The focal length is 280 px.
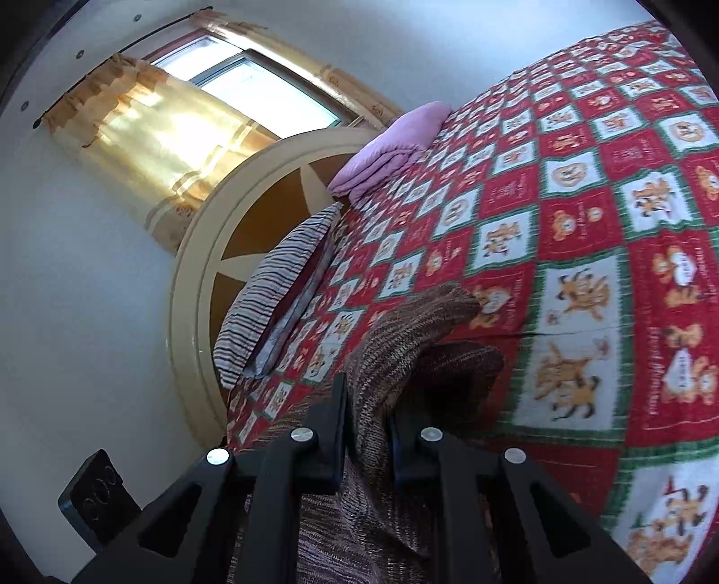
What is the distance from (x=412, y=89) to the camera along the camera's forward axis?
4.809 feet

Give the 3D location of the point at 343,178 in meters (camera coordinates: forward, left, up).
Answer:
(1.095, 0.081, 0.565)

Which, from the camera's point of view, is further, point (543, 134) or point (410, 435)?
point (543, 134)

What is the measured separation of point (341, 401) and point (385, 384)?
0.053ft

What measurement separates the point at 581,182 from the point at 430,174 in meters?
0.472

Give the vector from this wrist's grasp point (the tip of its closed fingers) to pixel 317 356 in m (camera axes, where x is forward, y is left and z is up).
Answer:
(0.358, 0.080, -0.048)

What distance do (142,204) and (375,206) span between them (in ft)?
3.239

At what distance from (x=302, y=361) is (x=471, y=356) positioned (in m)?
0.449

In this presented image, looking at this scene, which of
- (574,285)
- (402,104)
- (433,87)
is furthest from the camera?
(402,104)

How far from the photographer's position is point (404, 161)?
873 mm

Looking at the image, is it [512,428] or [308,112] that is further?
[308,112]

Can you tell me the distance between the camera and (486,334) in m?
0.229

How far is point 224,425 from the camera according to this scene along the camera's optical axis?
97.9 centimetres

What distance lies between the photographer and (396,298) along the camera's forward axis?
40.9 centimetres

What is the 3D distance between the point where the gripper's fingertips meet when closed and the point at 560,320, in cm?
16.2

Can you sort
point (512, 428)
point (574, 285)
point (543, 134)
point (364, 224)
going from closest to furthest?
1. point (512, 428)
2. point (574, 285)
3. point (543, 134)
4. point (364, 224)

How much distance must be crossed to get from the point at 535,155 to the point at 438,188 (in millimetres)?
250

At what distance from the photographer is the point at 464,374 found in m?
0.125

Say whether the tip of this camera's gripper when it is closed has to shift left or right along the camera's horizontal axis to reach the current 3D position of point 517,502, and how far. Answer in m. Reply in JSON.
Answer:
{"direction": "right", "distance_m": 0.034}

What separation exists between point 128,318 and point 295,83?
1.691 metres

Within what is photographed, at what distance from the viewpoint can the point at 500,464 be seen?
0.058 metres

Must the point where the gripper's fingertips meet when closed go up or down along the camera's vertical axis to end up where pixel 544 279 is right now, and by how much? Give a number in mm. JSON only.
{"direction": "up", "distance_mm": 63}

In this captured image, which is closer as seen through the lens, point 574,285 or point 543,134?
point 574,285

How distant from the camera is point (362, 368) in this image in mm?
97

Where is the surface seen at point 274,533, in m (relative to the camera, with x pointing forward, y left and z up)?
(0.039, 0.017, -0.045)

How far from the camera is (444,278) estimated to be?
0.335 m

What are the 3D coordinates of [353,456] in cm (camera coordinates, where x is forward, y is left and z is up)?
(8.1, 0.3, -4.8)
